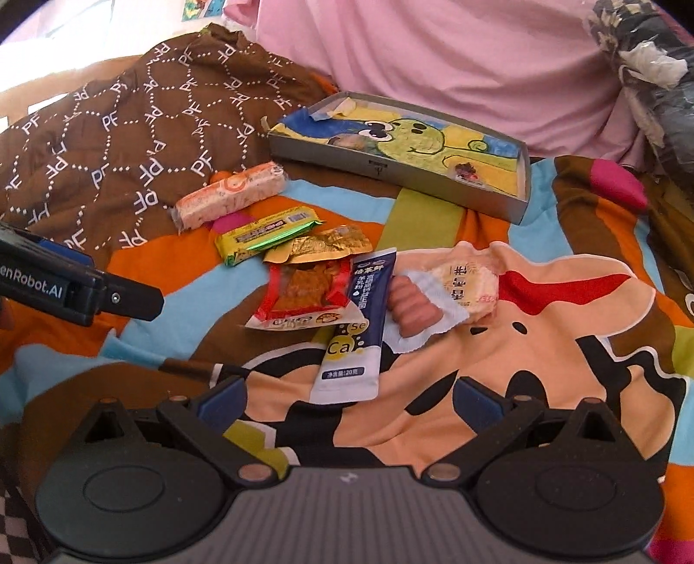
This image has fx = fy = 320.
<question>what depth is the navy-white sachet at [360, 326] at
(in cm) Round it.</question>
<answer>22</answer>
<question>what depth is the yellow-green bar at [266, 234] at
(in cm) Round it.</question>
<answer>29</answer>
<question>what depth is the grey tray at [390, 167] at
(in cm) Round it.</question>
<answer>35</answer>
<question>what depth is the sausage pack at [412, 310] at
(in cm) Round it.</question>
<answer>24</answer>
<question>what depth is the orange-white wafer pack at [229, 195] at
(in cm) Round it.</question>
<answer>31</answer>
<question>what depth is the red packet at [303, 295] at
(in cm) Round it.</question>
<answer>25</answer>
